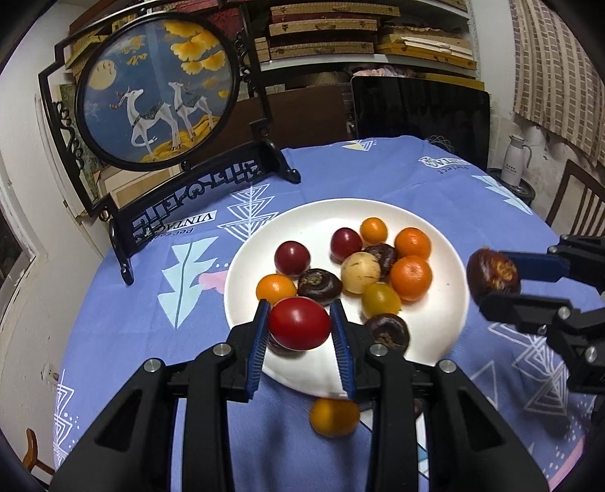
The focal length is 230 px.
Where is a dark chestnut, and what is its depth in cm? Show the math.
Position in the image: (318, 284)
Opposite edges: (298, 277), (340, 293)
Span in pixels = √((340 − 298)² + (293 − 277)²) = 45 px
Real span ≈ 4.5 cm
Depth = focal length × real span / span in pixels = 230 × 4.5 / 45 = 23.0 cm
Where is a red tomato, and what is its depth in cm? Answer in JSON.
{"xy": [299, 323], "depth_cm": 10.4}
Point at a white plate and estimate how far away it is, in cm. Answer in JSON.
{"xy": [435, 320], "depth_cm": 19.1}
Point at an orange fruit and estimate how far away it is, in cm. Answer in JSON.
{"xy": [410, 274], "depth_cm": 20.0}
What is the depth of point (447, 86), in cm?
83.5
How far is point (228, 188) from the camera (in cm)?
45.9
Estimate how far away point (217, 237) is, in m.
0.36
